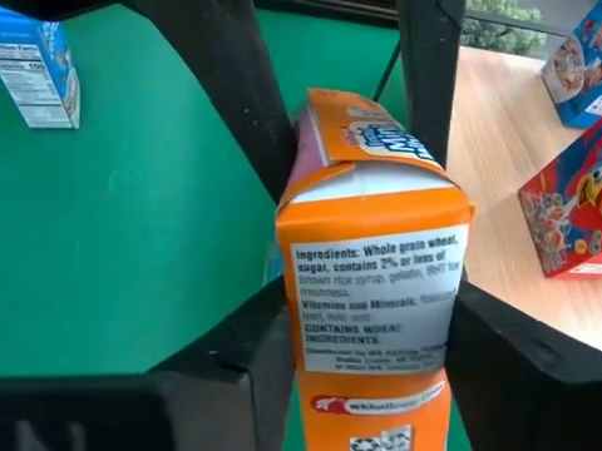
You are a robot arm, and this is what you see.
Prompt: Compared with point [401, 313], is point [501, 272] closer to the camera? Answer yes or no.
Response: No.

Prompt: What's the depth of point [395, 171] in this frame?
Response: About 81 mm.

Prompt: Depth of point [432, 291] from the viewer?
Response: About 83 mm.

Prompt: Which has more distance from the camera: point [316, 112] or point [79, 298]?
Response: Point [79, 298].

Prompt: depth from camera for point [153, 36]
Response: About 501 mm.

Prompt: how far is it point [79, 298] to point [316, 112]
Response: About 312 mm.

